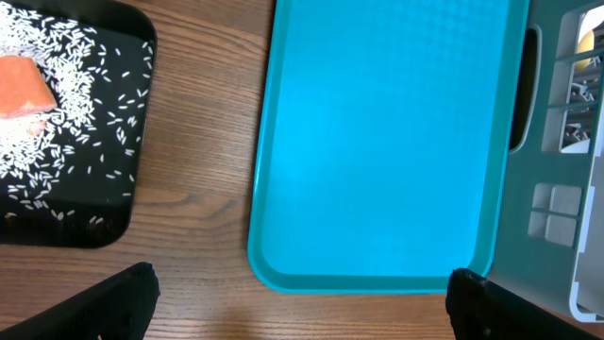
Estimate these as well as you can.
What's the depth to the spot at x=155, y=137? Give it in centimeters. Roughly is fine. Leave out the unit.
27
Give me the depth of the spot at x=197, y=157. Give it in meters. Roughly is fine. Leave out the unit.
0.29
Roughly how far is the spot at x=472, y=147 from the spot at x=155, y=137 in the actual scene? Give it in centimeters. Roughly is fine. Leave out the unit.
36
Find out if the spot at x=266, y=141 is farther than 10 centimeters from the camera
yes
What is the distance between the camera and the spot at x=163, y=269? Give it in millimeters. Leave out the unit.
282
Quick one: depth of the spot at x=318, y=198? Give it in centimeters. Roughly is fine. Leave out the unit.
32
